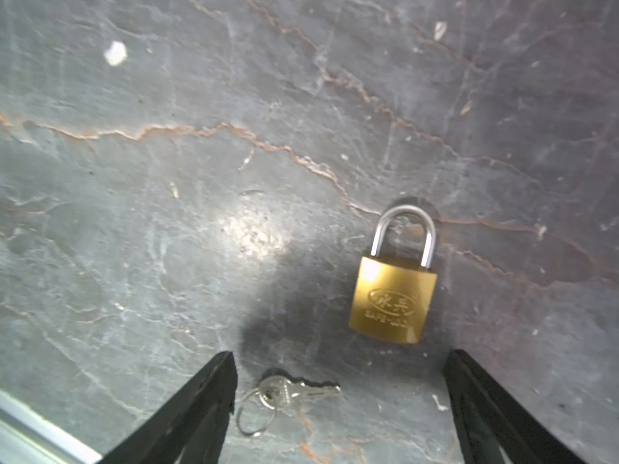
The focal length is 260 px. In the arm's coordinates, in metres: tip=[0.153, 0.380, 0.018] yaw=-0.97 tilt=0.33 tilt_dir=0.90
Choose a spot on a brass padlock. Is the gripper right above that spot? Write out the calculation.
Brass padlock: pixel (393, 292)
Spot straight below the gripper: (341, 357)
Gap right in the picture ~ 0.018 m
Gap up in the picture ~ 0.030 m
Picture right, in the arm's axes = (cos(yaw), sin(yaw)) = (cos(-0.97), sin(-0.97)) = (0.565, -0.825)
Picture up, in the arm's axes = (-sin(yaw), cos(yaw)) = (0.825, 0.565)
Move = gap right * picture right + gap up * picture up = 0.018 * (0.565, -0.825) + 0.030 * (0.825, 0.565) = (0.035, 0.002) m
Goal = tip + move = (0.153, 0.380) + (0.035, 0.002) = (0.188, 0.382) m
Length of the move = sqrt(0.035**2 + 0.002**2) = 0.035 m
Lined up (within 0.02 m)? 0.035 >= 0.02, so no
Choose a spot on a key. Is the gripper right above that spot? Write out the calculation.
Key: pixel (280, 392)
Spot straight below the gripper: (341, 357)
Gap right in the picture ~ -0.025 m
Gap up in the picture ~ -0.015 m
Picture right, in the arm's axes = (cos(yaw), sin(yaw)) = (cos(-0.97), sin(-0.97)) = (0.565, -0.825)
Picture up, in the arm's axes = (-sin(yaw), cos(yaw)) = (0.825, 0.565)
Move = gap right * picture right + gap up * picture up = -0.025 * (0.565, -0.825) + (-0.015) * (0.825, 0.565) = (-0.026, 0.012) m
Goal = tip + move = (0.153, 0.380) + (-0.026, 0.012) = (0.127, 0.392) m
Length of the move = sqrt((-0.026)**2 + 0.012**2) = 0.029 m
Lined up (within 0.02 m)? 0.029 >= 0.02, so no
